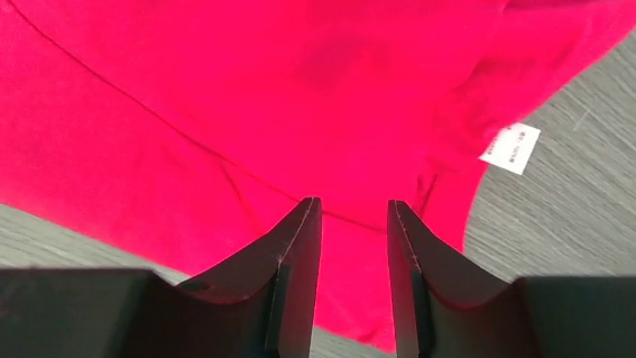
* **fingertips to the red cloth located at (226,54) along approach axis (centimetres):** 7.4
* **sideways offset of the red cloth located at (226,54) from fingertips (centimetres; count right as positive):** -5.6
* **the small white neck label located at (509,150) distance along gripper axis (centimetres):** 6.8
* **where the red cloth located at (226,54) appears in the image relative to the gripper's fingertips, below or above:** above
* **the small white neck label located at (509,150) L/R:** right
